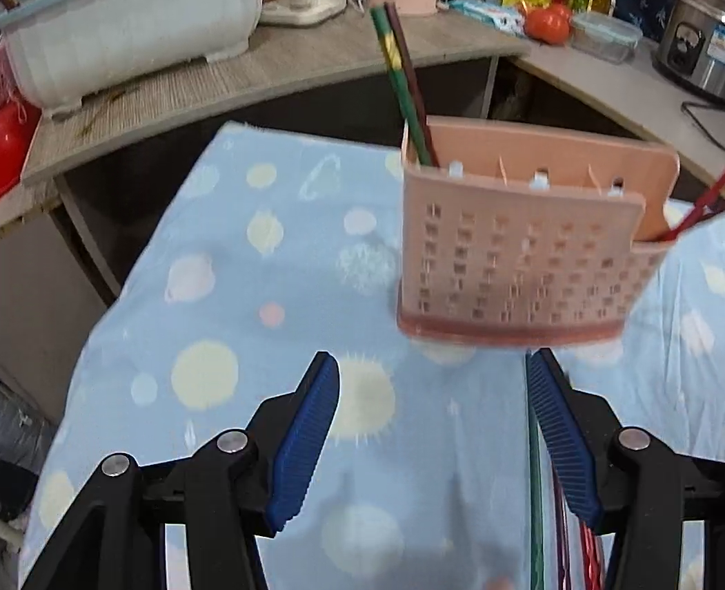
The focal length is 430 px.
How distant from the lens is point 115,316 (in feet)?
1.041

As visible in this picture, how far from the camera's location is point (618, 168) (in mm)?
242

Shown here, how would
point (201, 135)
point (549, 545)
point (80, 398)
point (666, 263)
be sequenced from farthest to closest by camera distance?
point (201, 135) → point (666, 263) → point (80, 398) → point (549, 545)

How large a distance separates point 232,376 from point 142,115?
0.345 metres

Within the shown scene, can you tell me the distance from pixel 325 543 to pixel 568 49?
893 mm

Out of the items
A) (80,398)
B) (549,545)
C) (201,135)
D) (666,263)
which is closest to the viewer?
(549,545)

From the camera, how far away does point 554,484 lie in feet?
0.767

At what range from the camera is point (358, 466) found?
253 millimetres

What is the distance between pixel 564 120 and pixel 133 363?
81.3 cm

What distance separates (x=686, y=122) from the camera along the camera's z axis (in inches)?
19.88

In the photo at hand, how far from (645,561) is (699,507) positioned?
0.089 feet

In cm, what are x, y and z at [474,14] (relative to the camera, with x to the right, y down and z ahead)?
(20.6, -55.6, 69.0)

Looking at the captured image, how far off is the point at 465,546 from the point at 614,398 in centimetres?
15.3

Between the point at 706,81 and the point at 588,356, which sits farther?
the point at 706,81

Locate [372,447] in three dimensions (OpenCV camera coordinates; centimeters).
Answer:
(0.4, 9.7, 26.1)

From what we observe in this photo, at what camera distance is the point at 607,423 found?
0.080 m

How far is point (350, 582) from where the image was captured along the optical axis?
8.14 inches

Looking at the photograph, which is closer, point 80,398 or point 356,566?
point 356,566

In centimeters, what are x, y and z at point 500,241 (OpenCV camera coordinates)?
(7.8, -3.0, 23.1)

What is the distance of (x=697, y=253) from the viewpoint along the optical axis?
336 mm

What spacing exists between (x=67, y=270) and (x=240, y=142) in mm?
358

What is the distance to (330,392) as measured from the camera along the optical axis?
0.118 m

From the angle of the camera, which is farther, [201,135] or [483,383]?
[201,135]
